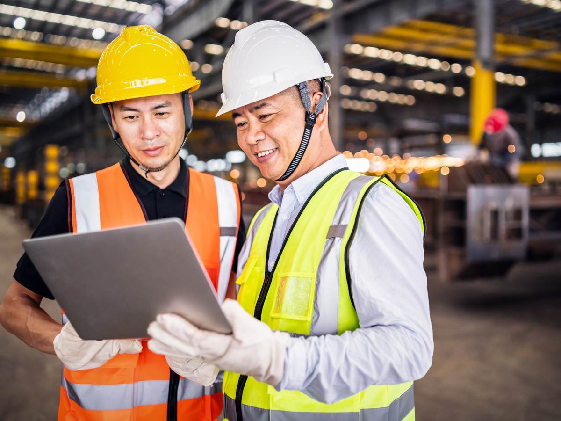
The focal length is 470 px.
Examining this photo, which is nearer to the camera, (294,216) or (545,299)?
(294,216)

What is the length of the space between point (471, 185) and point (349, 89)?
17307mm

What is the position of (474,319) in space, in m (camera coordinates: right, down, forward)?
(2.46, 1.38, 6.00)

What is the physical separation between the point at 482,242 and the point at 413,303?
534 centimetres

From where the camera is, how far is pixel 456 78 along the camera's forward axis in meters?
22.6

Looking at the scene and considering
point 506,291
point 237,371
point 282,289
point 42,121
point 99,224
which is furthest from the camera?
point 42,121

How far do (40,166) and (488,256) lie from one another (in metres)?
13.4

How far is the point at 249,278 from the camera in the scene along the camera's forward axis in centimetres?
161

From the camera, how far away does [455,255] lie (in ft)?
20.7

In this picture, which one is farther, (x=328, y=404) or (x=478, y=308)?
(x=478, y=308)

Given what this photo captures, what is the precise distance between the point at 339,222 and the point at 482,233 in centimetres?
534

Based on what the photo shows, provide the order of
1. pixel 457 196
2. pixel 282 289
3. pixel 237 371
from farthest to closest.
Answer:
1. pixel 457 196
2. pixel 282 289
3. pixel 237 371

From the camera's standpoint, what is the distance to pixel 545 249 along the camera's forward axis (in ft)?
22.1

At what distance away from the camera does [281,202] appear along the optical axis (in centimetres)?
167

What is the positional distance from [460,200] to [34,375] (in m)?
5.43

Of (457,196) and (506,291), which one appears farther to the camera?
(506,291)

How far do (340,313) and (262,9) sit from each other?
1413 centimetres

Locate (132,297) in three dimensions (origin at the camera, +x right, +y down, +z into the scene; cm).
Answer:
(-36, 21, 113)

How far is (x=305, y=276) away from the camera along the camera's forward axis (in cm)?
133

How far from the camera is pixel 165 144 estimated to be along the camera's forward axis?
5.84ft

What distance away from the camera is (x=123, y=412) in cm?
169

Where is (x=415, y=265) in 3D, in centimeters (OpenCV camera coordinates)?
(36, 15, 127)

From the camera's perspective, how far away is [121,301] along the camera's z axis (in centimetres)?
116
